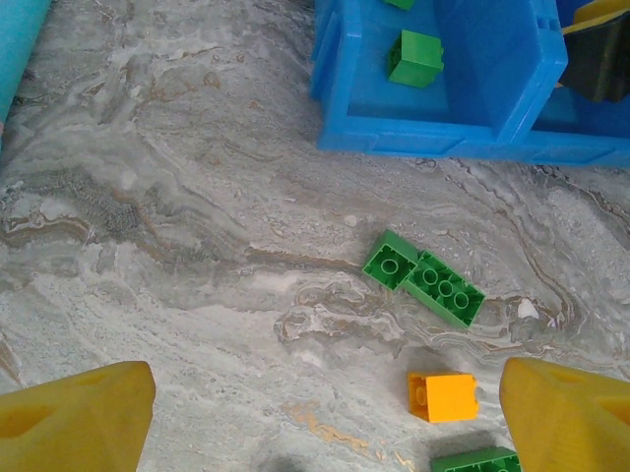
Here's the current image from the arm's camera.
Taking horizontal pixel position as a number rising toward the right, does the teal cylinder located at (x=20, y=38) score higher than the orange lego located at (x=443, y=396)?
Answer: no
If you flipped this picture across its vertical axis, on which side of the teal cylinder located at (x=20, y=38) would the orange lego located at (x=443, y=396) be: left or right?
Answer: left
